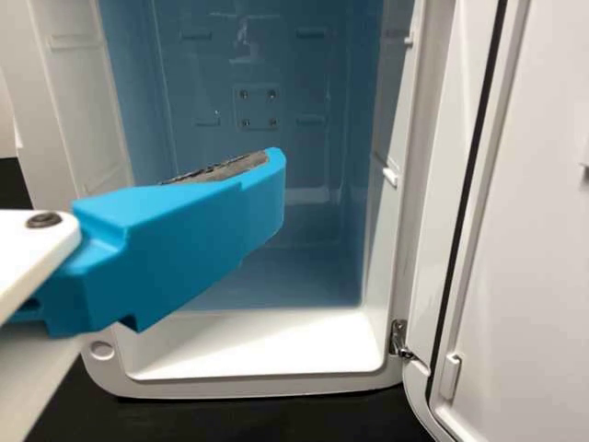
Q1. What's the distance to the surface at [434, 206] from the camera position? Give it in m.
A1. Roughly 0.249 m from the viewpoint.

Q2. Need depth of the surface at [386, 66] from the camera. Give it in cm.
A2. Approximately 27.6 cm.

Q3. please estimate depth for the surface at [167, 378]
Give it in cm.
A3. Estimated at 32.1 cm.

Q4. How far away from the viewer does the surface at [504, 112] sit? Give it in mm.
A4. 201 mm, roughly.

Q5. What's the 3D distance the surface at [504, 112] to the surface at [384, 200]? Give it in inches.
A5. Around 4.3 in, point to point.

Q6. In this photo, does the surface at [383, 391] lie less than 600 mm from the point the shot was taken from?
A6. Yes.

